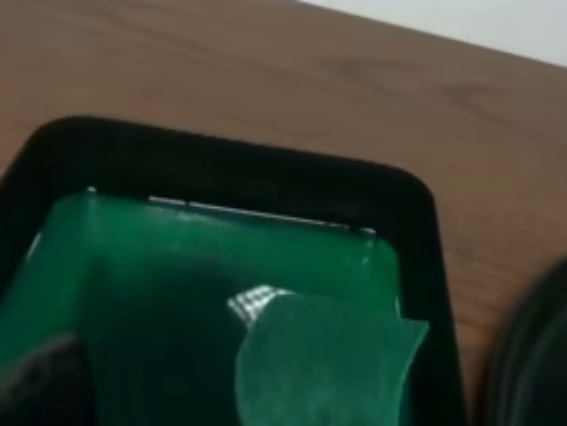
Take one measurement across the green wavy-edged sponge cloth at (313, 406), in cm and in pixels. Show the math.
Physical size ≈ 5.7 cm
Endpoints: (238, 413), (400, 399)
Size in pixels = √((400 − 238)² + (413 − 399)²) = 163 px
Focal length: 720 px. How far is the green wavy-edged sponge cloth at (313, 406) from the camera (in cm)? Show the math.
Distance = focal length × physical size / size in pixels = 720 × 5.7 / 163 = 25.2 cm
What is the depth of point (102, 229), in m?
0.331
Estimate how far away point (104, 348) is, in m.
0.278
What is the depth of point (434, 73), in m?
0.554
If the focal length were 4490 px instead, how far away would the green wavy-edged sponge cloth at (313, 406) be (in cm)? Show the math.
Distance = focal length × physical size / size in pixels = 4490 × 5.7 / 163 = 157.0 cm
